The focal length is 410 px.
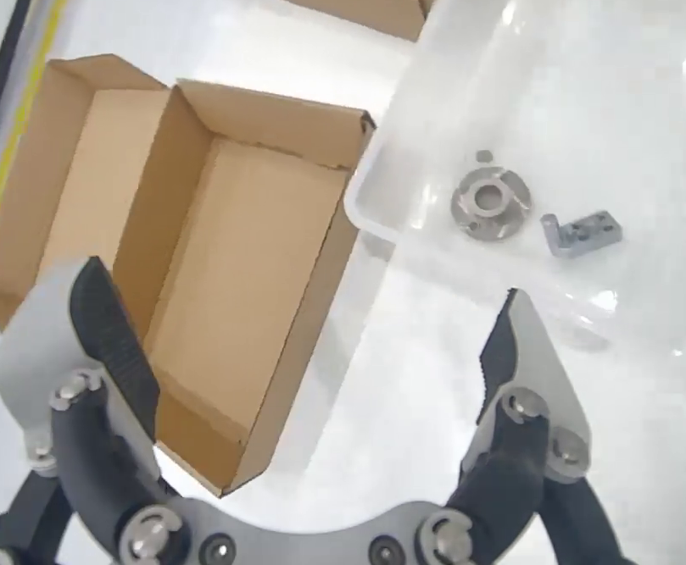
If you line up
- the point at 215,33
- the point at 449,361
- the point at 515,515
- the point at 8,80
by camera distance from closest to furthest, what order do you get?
the point at 515,515
the point at 449,361
the point at 215,33
the point at 8,80

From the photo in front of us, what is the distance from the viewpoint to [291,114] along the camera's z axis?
314mm

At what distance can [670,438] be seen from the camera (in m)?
0.276

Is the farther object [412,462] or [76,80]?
[76,80]

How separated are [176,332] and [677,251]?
41.4 centimetres

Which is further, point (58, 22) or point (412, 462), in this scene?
point (58, 22)

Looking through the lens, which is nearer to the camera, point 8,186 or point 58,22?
point 8,186

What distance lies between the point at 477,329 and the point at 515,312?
214 mm

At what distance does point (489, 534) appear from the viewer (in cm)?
6.9

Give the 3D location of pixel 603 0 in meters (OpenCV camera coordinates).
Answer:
(0.188, -0.203, 0.302)

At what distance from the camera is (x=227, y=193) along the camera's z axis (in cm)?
40.3

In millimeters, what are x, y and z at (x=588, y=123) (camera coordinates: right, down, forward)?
(170, -111, 302)

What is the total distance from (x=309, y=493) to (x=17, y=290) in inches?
17.53

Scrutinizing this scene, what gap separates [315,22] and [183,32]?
168 mm

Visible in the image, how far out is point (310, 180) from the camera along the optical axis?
1.222 feet

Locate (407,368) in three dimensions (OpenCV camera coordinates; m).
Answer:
(0.051, 0.068, 0.338)

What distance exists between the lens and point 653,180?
0.287m

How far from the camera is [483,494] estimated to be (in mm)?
74

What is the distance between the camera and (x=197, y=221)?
0.414 m

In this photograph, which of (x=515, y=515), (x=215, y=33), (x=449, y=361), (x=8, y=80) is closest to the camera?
(x=515, y=515)

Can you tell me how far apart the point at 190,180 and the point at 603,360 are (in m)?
0.386

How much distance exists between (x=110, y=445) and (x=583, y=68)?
36.6cm

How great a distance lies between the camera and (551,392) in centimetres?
9.8
